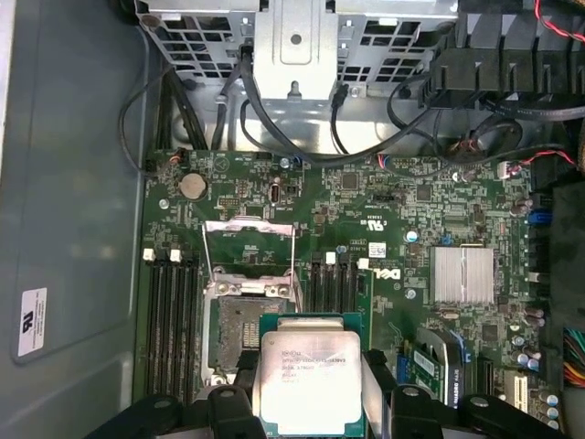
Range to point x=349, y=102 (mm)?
About 304 mm.

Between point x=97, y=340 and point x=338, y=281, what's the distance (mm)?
Roughly 169 mm in a straight line.

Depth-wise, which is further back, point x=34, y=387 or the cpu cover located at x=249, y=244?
I think the cpu cover located at x=249, y=244.

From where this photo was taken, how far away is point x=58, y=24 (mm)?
It's roughly 181 mm from the lens.

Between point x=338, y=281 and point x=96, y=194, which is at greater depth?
That would be point x=338, y=281.

